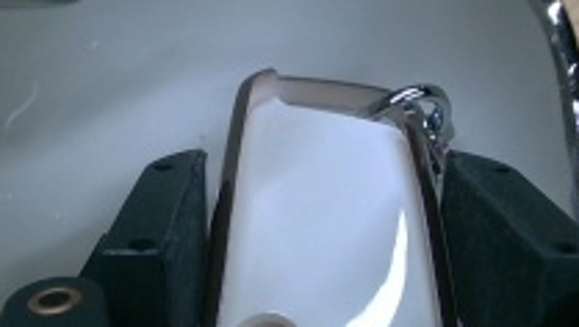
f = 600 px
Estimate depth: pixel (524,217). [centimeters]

8.1 cm, roughly.

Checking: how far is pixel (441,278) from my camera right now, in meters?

Maybe 0.096 m.

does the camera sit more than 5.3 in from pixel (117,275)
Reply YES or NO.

NO

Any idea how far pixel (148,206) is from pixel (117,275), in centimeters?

~1.3 cm

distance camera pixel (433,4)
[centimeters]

About 12.8 cm from the camera.

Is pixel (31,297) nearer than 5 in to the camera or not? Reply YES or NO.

YES

